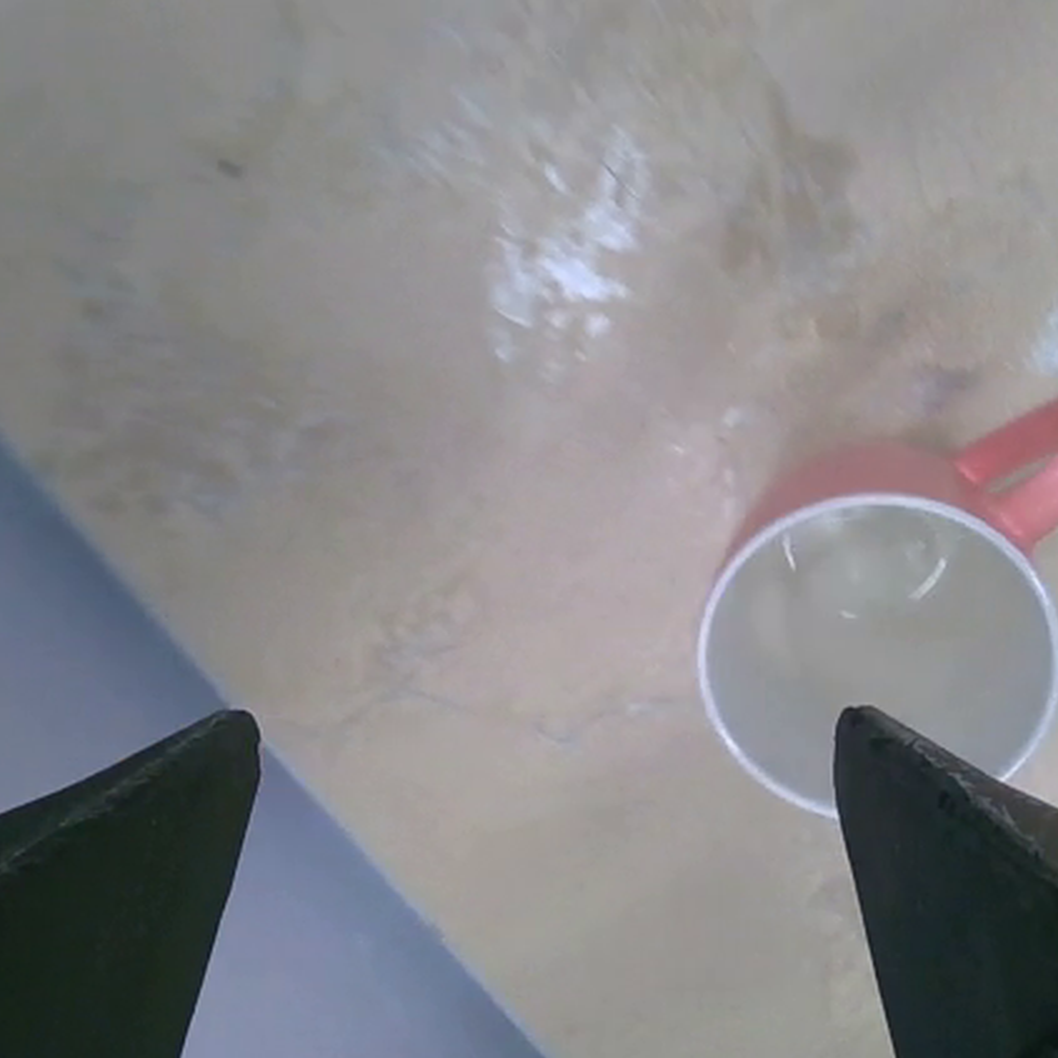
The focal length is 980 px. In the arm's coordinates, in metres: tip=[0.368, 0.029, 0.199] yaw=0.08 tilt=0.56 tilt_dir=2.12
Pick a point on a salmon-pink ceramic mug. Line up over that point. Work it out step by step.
Salmon-pink ceramic mug: at (876, 581)
Going straight down, the gripper lands at: (723, 462)
Gap right in the image ≈ 0.052 m
Gap up in the image ≈ -0.037 m
Image right, in the arm's axes = (cos(yaw), sin(yaw)) = (cos(0.08), sin(0.08)) = (0.997, 0.080)
Image up, in the arm's axes = (-sin(yaw), cos(yaw)) = (-0.080, 0.997)
Move = gap right × image right + gap up × image up = 0.052 × (0.997, 0.080) + (-0.037) × (-0.080, 0.997) = (0.055, -0.033) m
New position = tip + move = (0.368, 0.029) + (0.055, -0.033) = (0.423, -0.004) m
Length of the move = √(0.055² + (-0.033)²) = 0.064 m
Lined up to begin with (within 0.02 m)? 0.064 ≥ 0.02, so no
